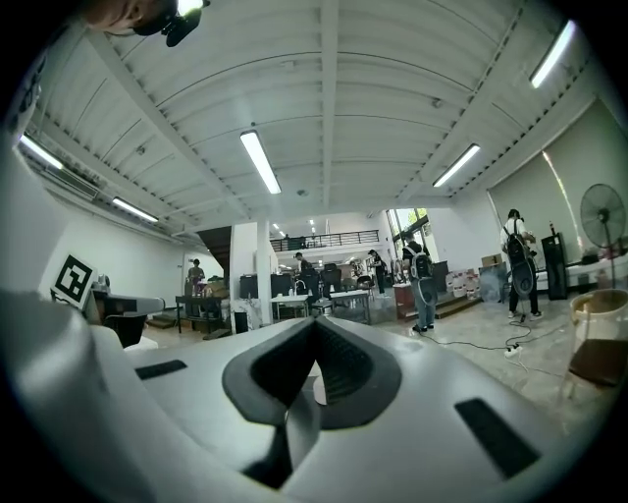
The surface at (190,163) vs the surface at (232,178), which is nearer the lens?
Between the surface at (232,178) and the surface at (190,163), the nearer to the camera turns out to be the surface at (190,163).
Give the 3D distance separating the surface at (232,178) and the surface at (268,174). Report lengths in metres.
distance from the surface at (232,178) to the surface at (268,174) is roughly 1.14 meters
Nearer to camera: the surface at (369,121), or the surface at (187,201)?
Out of the surface at (369,121) and the surface at (187,201), closest to the camera is the surface at (369,121).
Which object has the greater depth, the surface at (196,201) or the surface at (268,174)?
Depth comparison of the surface at (196,201) and the surface at (268,174): the farther is the surface at (196,201).
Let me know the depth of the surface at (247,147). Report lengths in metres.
The surface at (247,147) lies at roughly 1.73 meters from the camera.
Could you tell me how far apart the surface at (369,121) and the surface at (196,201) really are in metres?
From the surface at (369,121) to the surface at (196,201) it is 4.42 meters.
